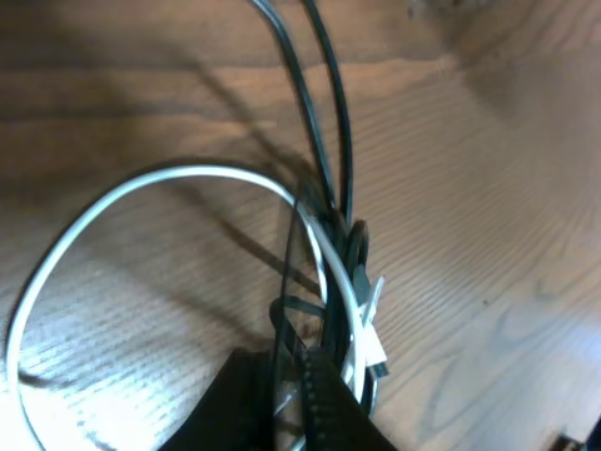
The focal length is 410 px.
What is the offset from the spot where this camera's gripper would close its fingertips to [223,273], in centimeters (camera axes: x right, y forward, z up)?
(-2.5, 6.6, 1.5)

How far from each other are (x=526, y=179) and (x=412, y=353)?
176 millimetres

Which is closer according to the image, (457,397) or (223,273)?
(223,273)

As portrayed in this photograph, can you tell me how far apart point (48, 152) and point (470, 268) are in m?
0.26

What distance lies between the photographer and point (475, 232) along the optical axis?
286 millimetres

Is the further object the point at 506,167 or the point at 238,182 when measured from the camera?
the point at 506,167

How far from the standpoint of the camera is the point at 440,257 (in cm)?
26.0

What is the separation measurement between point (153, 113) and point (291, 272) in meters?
0.09

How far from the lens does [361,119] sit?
203mm

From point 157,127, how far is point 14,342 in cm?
8.1

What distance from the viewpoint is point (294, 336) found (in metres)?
0.19

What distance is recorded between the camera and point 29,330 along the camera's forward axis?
0.391ft

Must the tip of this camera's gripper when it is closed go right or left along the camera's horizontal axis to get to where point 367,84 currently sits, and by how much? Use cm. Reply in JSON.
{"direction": "right", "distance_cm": 3.9}

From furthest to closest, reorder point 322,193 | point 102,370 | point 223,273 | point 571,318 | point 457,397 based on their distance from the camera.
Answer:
point 571,318 → point 457,397 → point 322,193 → point 223,273 → point 102,370

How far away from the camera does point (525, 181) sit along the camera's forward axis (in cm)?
32.7

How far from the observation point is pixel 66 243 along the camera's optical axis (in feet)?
0.40

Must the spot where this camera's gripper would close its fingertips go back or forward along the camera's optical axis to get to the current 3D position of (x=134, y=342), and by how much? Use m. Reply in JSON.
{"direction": "forward", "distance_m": 0.046}

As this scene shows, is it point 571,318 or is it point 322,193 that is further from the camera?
point 571,318

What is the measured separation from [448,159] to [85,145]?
0.676 feet

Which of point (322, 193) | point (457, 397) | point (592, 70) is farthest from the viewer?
point (592, 70)

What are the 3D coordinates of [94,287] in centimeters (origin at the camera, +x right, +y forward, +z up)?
(-6.8, 13.0, -2.0)

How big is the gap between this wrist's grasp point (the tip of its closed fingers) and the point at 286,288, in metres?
0.09

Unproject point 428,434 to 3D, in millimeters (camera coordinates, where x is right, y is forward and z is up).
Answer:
(86, 275, -140)

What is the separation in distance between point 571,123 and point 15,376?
1.447ft

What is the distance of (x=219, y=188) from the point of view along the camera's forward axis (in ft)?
0.51

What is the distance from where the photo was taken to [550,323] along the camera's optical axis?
1.295 feet

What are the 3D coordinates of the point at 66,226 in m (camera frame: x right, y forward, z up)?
(-0.073, 0.123, 0.000)
